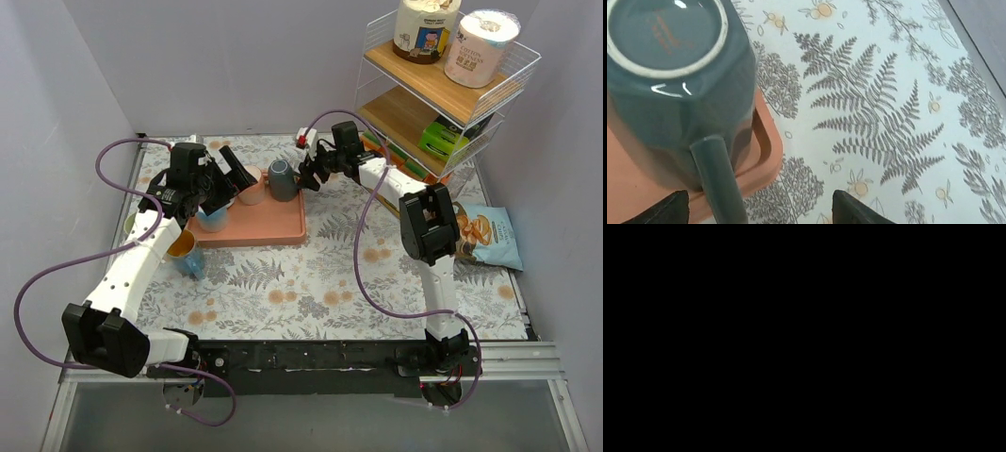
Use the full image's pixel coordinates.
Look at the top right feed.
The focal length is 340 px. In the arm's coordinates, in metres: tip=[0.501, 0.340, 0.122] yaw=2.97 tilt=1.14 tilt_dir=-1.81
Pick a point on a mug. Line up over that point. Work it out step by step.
Mug: at (667, 72)
Going straight down, the gripper lands at: (740, 217)
Gap right in the picture ≈ -0.038 m
Gap up in the picture ≈ 0.039 m
Picture right, in the arm's axes = (cos(yaw), sin(yaw)) = (cos(2.97), sin(2.97)) = (-0.985, 0.171)
Picture up, in the arm's axes = (-sin(yaw), cos(yaw)) = (-0.171, -0.985)
Move = gap right × picture right + gap up × picture up = -0.038 × (-0.985, 0.171) + 0.039 × (-0.171, -0.985) = (0.031, -0.045) m
Target = tip + move = (0.501, 0.340) + (0.031, -0.045) = (0.532, 0.295) m
Distance to move = √(0.031² + (-0.045)²) = 0.055 m
Lined up before the move (within 0.02 m)? 0.055 ≥ 0.02, so no
